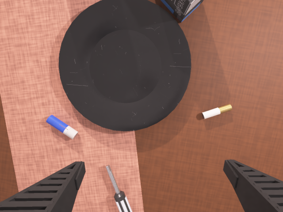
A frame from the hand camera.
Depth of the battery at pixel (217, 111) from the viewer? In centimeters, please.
28.4 centimeters

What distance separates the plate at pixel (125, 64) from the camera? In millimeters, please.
287 millimeters

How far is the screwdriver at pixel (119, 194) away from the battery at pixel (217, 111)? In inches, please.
7.9 inches

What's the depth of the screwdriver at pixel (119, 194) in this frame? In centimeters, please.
29.9 centimeters

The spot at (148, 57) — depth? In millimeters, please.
284 millimeters

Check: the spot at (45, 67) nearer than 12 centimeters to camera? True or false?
false

